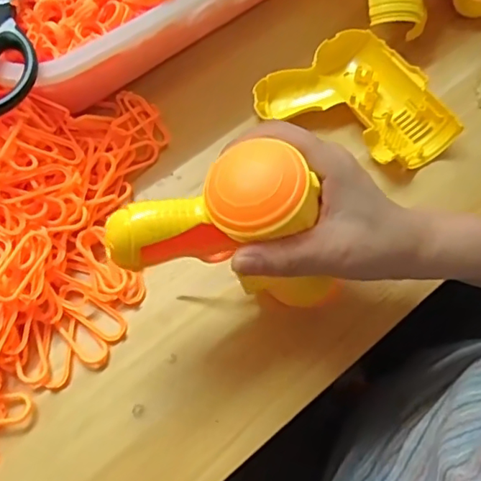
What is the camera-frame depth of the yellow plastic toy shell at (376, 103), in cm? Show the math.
Edge pixels: (270, 73), (453, 142)
Real size parallel to the image plane: about 16.1 cm
Size in pixels = sqrt((453 - 270)^2 + (142 - 73)^2) = 196 px
Focal length: about 550 px
Distance = focal length * real size / size in pixels = 550 * 16.1 / 196 = 45.2 cm
